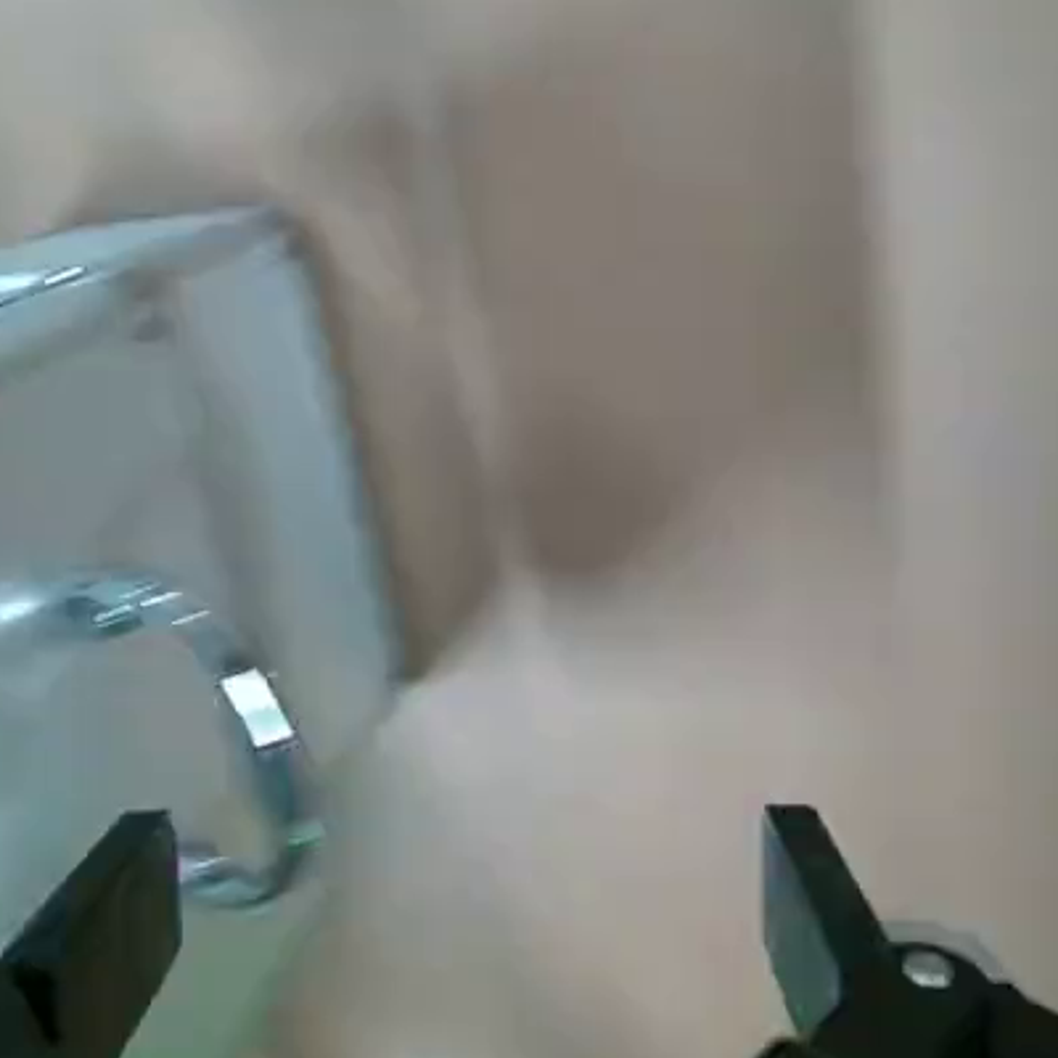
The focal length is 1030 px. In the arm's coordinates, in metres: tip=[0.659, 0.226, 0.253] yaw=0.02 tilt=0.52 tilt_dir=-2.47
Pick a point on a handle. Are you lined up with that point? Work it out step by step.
Handle: at (104, 607)
Spot straight below the gripper: (798, 351)
Offset right in the image ~ -0.177 m
Offset up in the image ~ -0.056 m
Image right, in the arm's axes = (cos(yaw), sin(yaw)) = (cos(0.02), sin(0.02)) = (1.000, 0.020)
Image up, in the arm's axes = (-sin(yaw), cos(yaw)) = (-0.020, 1.000)
Move = offset right * image right + offset up * image up = -0.177 * (1.000, 0.020) + (-0.056) * (-0.020, 1.000) = (-0.176, -0.060) m
Goal = tip + move = (0.659, 0.226) + (-0.176, -0.060) = (0.483, 0.166) m
Length of the move = sqrt((-0.176)**2 + (-0.060)**2) = 0.186 m
Lined up (within 0.02 m)? 0.186 >= 0.02, so no
